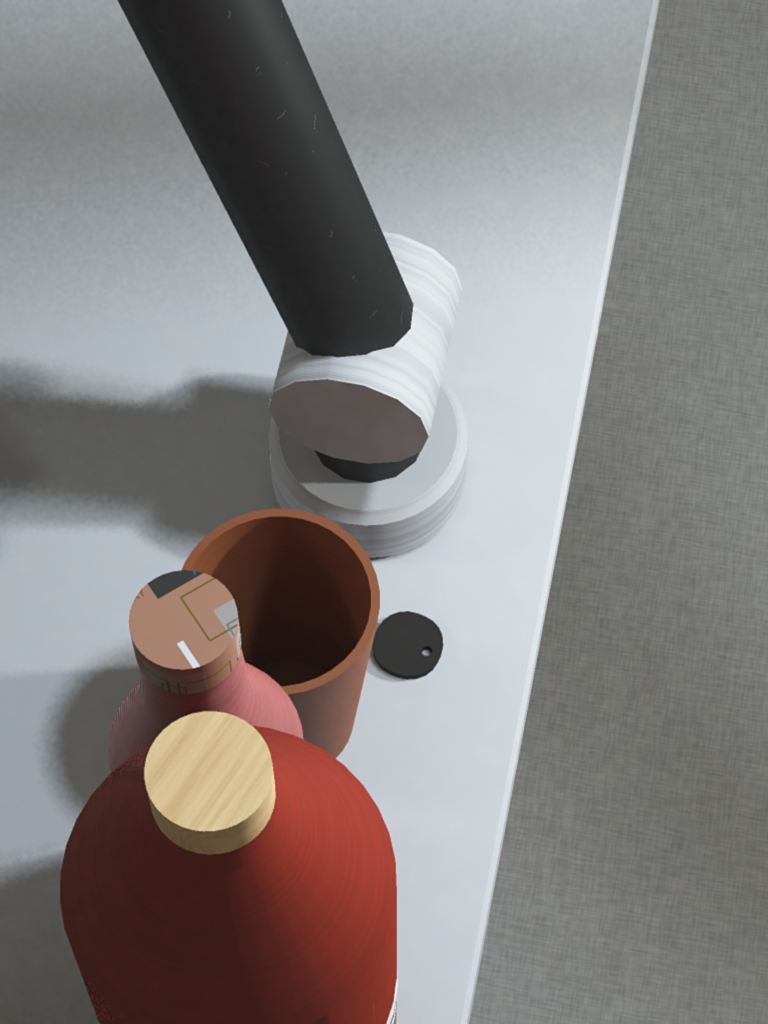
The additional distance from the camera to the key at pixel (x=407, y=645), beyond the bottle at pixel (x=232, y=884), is 0.332 metres.
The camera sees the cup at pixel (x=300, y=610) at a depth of 0.925 metres.
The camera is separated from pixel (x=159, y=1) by 0.721 metres.
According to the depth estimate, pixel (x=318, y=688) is 0.848 metres from the camera.
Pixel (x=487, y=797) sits 0.935 metres from the camera.
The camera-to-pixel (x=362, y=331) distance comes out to 0.866 metres.
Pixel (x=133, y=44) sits 1.088 metres from the camera.
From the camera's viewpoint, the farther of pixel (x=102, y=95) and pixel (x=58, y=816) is pixel (x=102, y=95).
